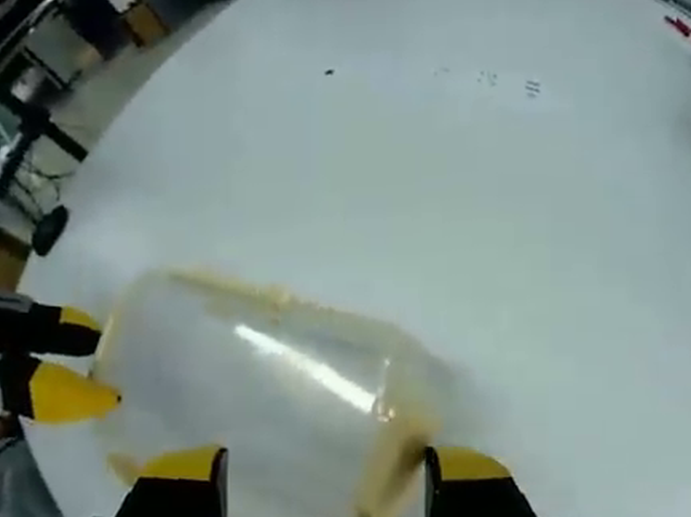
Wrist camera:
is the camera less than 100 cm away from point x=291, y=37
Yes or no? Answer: yes
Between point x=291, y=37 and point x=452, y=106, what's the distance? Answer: Roughly 30 cm.
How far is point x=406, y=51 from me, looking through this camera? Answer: Roughly 32 cm from the viewpoint.
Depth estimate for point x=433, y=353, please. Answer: 18 cm from the camera.
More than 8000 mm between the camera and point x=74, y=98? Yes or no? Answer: no
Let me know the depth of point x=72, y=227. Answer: 40 cm or so.
